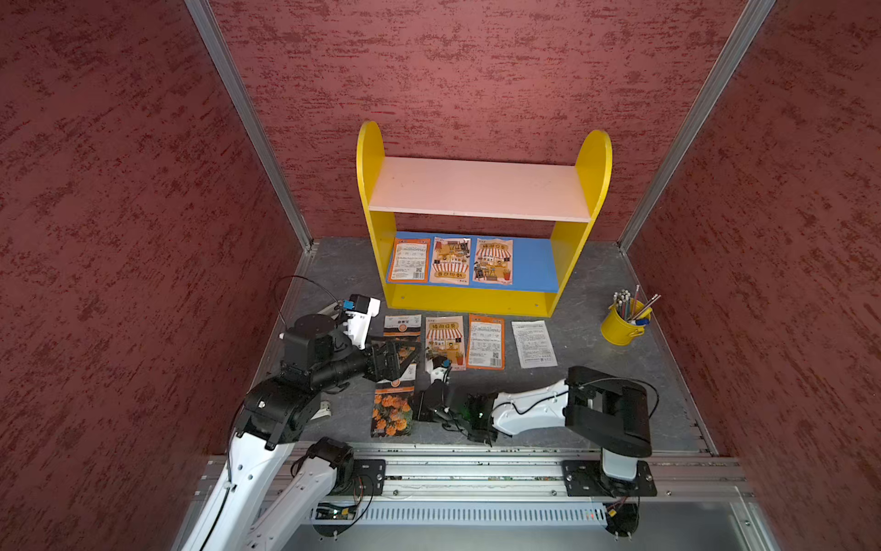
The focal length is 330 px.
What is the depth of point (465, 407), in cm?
65.9
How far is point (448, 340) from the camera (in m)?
0.98
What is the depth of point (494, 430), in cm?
61.8
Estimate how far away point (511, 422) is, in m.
0.58
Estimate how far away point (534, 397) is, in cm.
55.2
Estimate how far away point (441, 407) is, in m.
0.64
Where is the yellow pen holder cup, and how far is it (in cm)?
(620, 332), 91.1 cm
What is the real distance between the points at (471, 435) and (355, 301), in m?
0.34
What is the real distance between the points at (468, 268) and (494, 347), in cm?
24.1
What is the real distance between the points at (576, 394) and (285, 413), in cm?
41.7
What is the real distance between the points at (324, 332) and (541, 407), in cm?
35.3
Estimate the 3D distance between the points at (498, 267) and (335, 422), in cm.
59.7
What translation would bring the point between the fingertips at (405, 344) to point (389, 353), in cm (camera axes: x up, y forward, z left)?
0.1, -8.2, 1.5
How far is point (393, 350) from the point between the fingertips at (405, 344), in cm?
10.1
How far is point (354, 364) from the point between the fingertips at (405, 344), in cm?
12.6
